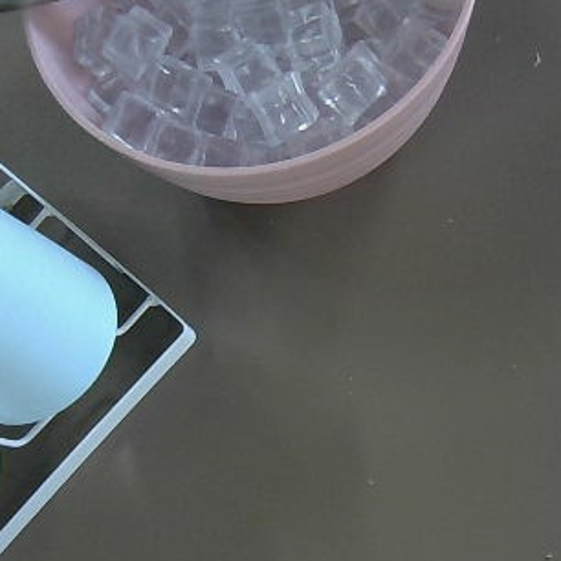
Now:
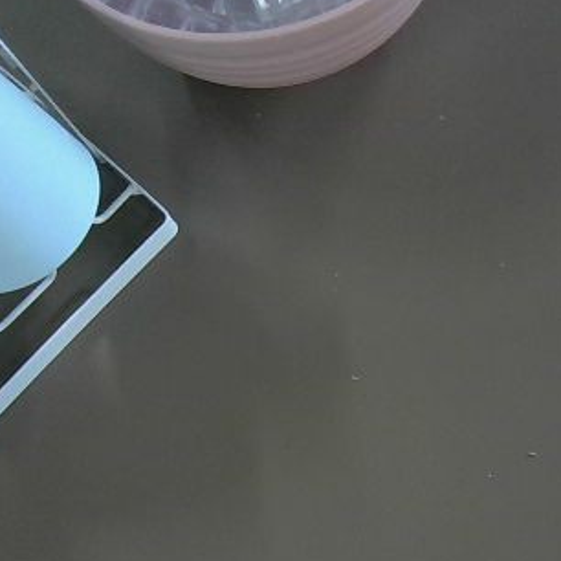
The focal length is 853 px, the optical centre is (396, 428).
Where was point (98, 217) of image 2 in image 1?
[118, 330]
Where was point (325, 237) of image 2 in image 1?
[339, 342]
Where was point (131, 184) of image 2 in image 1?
[149, 295]
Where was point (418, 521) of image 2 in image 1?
out of view
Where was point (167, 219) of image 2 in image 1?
[185, 329]
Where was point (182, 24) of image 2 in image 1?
[193, 151]
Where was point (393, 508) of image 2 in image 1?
out of view
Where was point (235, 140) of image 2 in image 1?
[250, 248]
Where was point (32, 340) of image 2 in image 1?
[58, 450]
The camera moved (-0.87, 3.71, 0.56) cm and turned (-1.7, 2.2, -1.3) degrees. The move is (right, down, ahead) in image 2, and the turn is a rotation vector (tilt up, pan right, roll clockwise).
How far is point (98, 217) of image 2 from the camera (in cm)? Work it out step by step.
Same point in image 1: (118, 330)
Lens distortion: small
Corrected for the turn = (118, 330) rotated by (1.7, -2.2, 1.3) degrees = (83, 296)
Parallax in y = 296 - 217 = 79 px
Pixels from centre = 296 - 428 = -132 px
Depth = (focal length * move down - pixels from centre * move ahead) / parallax = (853 * 3.71 - (-132) * 0.56) / 79 = (3164.63 - (-73.92)) / 79 = 3238.55 / 79 = 41.0 cm
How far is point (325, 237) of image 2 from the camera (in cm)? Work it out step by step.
Same point in image 1: (339, 342)
Lens distortion: small
Corrected for the turn = (339, 342) rotated by (1.7, -2.2, 1.3) degrees = (308, 314)
Parallax in y = 314 - 237 = 77 px
Pixels from centre = 314 - 428 = -114 px
Depth = (focal length * move down - pixels from centre * move ahead) / parallax = (853 * 3.71 - (-114) * 0.56) / 77 = (3164.63 - (-63.84)) / 77 = 3228.47 / 77 = 41.9 cm
